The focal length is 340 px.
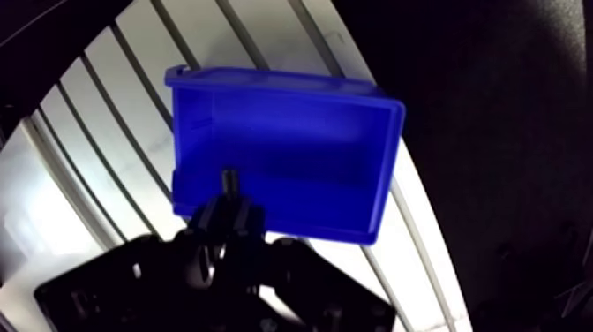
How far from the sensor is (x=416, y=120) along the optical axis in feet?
3.864

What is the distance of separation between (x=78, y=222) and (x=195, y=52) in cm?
25.5

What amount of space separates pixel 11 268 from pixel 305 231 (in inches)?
22.34

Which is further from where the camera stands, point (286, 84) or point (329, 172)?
point (329, 172)

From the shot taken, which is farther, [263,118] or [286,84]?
[263,118]

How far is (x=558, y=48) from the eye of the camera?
0.951 m

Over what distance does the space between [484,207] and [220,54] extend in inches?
54.01

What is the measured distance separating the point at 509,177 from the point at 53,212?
1492 mm

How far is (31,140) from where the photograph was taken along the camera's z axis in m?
0.313

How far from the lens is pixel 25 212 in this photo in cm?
36.3

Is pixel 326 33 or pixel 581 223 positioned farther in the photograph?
pixel 581 223

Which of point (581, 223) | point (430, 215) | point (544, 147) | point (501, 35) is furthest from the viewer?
point (581, 223)

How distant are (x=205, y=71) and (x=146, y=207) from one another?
0.580ft

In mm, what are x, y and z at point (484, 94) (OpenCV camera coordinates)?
(715, -304, 1095)

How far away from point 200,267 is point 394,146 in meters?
0.132

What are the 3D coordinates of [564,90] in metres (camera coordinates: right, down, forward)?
(1.102, -0.344, 1.014)

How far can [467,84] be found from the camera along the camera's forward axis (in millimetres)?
1094

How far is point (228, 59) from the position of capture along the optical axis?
0.859 ft

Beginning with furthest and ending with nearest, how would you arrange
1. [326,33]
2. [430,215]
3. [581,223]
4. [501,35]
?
[581,223], [501,35], [430,215], [326,33]

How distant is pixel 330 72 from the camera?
256 mm

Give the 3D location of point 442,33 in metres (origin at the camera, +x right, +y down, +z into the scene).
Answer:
(0.527, -0.497, 1.034)

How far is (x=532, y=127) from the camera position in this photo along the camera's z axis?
1.109 meters

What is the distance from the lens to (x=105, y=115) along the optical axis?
0.299m
